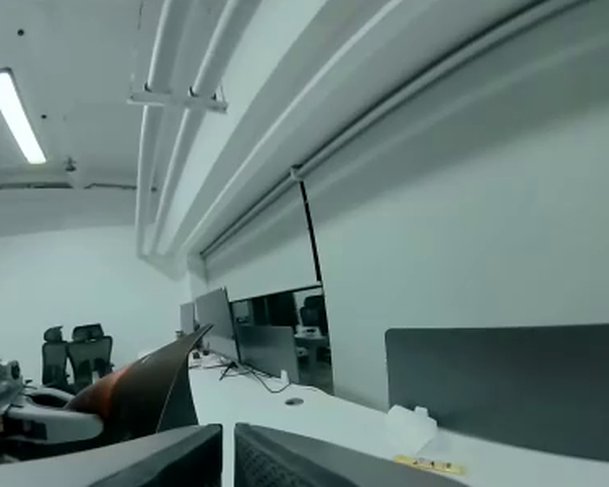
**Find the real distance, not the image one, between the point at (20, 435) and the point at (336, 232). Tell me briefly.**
Approximately 1.174 m.

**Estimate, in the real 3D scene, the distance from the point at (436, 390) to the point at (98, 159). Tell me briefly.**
Best guess: 3.876 m.

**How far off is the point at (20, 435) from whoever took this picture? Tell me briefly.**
Somewhere near 0.075 m.

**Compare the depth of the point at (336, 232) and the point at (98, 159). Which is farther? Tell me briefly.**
The point at (98, 159).

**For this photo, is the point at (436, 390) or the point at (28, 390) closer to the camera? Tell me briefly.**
The point at (28, 390), by the look of it.

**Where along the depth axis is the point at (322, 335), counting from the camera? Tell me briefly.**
Roughly 1.222 m.

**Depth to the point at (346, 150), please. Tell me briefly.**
Roughly 1.116 m from the viewpoint.

